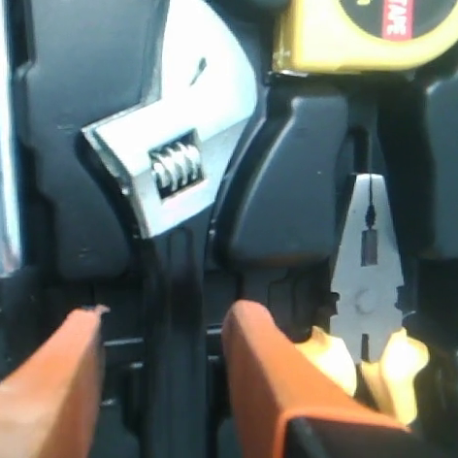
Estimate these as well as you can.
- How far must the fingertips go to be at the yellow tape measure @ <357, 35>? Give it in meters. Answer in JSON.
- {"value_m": 0.097}
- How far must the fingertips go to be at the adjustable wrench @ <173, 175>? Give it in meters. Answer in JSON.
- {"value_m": 0.043}
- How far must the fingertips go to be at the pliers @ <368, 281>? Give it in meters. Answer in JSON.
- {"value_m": 0.073}
